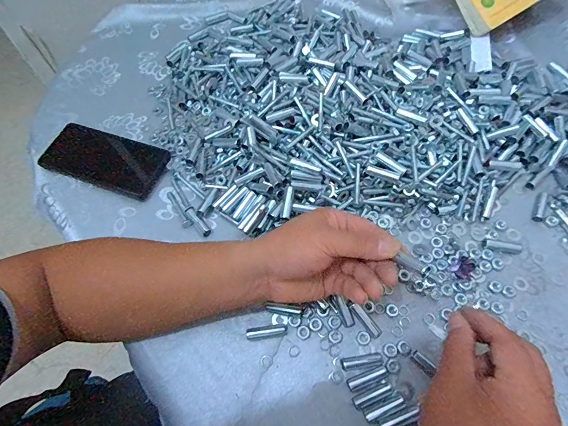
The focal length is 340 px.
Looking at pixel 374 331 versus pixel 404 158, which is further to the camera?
pixel 404 158

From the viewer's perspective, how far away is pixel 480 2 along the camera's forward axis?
0.51m

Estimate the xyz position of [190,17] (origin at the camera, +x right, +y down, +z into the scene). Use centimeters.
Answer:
(-16.1, -33.8, 58.3)

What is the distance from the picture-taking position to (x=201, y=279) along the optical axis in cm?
30.0

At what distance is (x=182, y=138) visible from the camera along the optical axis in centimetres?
46.3

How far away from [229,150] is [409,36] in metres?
0.36

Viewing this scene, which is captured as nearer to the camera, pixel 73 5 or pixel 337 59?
pixel 337 59

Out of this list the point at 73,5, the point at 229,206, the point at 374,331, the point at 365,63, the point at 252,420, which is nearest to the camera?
the point at 252,420

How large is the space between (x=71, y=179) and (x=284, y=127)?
0.942 feet

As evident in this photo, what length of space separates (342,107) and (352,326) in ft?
0.90

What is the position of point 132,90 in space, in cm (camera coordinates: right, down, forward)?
(-22.9, -18.5, 51.1)

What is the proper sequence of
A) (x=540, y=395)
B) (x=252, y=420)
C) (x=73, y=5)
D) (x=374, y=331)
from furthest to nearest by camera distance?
1. (x=73, y=5)
2. (x=374, y=331)
3. (x=252, y=420)
4. (x=540, y=395)

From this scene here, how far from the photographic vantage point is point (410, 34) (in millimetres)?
547

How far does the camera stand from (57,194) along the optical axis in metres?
0.43

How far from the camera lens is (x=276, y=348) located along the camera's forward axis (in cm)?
34.3

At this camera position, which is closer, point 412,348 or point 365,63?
point 412,348

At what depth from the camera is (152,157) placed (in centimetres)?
45.1

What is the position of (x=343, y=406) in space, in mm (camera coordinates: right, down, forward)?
(56, 181, 316)

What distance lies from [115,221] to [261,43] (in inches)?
13.30

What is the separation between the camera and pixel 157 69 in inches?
20.79

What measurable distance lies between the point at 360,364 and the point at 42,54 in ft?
4.29

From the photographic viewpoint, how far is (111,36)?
1.885 ft

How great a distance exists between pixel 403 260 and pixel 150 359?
26.8cm
